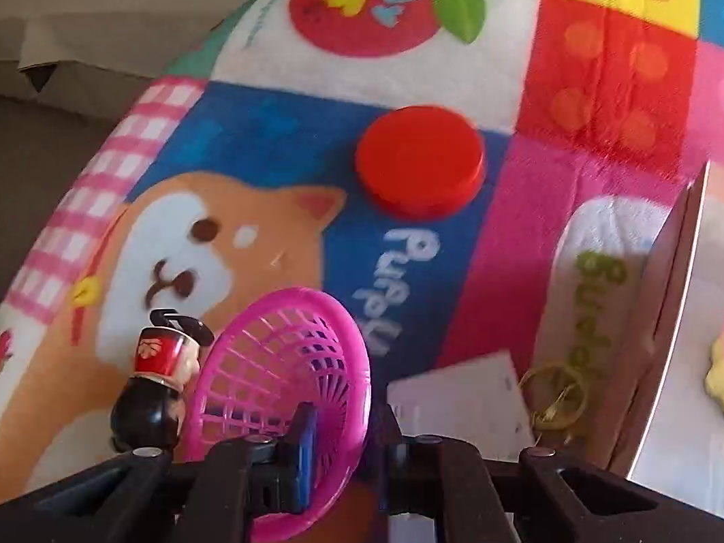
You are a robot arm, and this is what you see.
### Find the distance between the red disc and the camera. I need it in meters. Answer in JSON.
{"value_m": 0.24}

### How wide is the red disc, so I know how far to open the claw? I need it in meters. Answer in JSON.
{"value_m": 0.06}

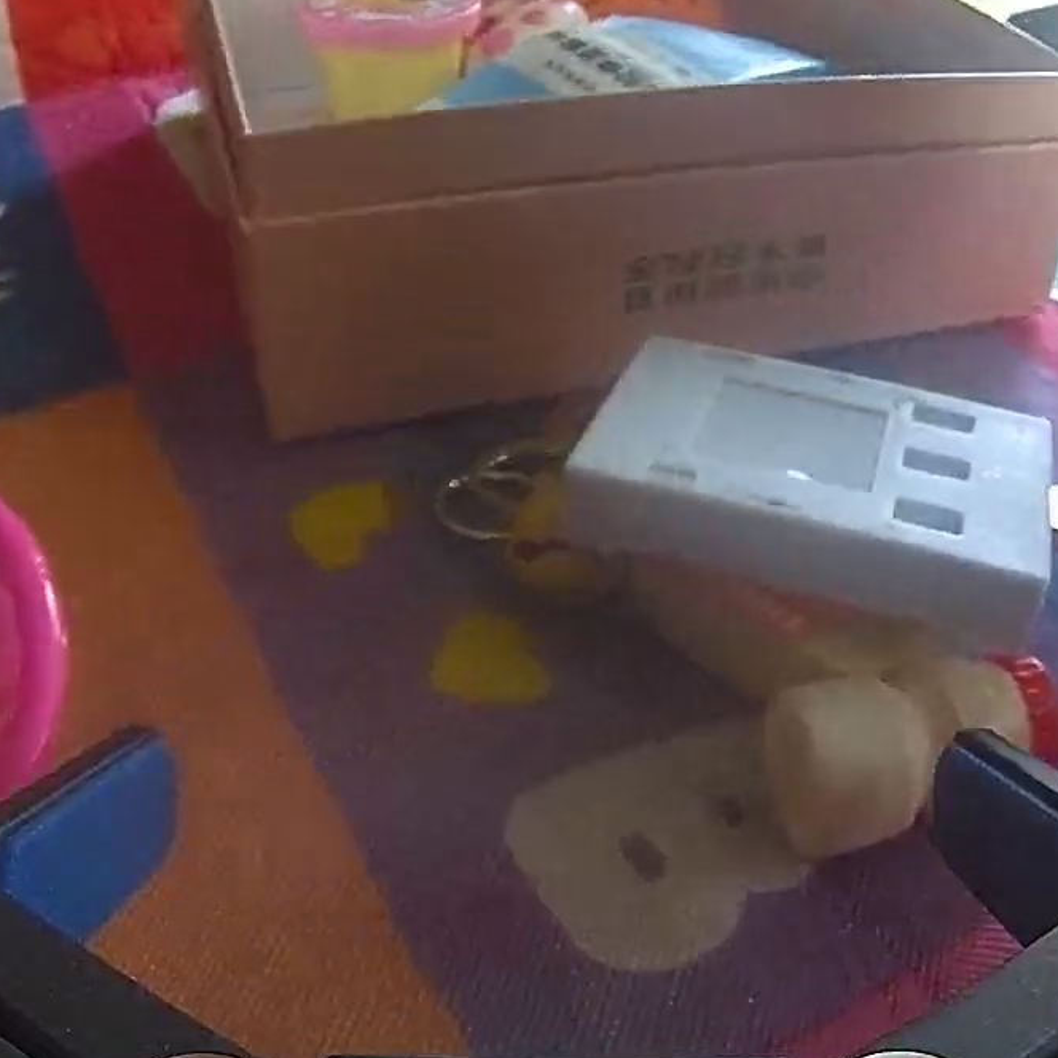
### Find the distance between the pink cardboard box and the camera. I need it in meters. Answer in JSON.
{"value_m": 0.25}

